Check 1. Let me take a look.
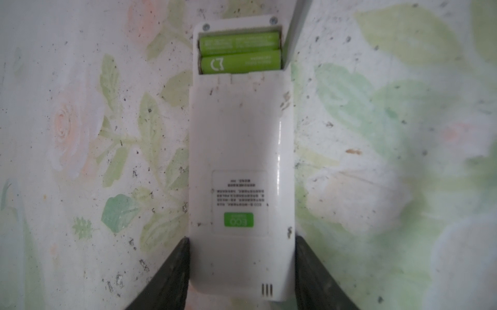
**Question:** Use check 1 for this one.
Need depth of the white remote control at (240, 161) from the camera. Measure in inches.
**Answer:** 3.4

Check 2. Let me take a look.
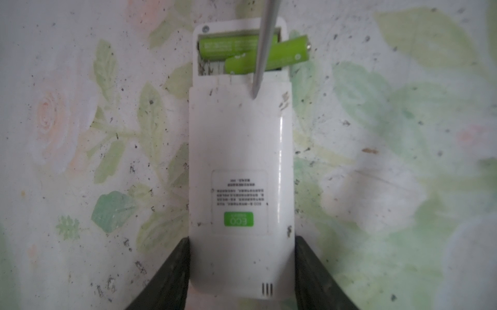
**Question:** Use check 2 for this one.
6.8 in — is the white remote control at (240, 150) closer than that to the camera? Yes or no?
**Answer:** Yes.

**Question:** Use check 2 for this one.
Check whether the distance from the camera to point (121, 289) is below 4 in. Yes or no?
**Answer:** No.

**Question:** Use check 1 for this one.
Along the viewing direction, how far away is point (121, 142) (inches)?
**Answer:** 6.2

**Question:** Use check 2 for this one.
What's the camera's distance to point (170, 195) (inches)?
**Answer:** 5.0

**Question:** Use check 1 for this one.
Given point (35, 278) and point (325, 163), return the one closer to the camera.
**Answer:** point (325, 163)

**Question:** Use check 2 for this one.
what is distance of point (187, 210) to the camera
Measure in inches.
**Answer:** 4.8

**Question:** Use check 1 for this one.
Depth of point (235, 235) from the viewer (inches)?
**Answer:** 3.4

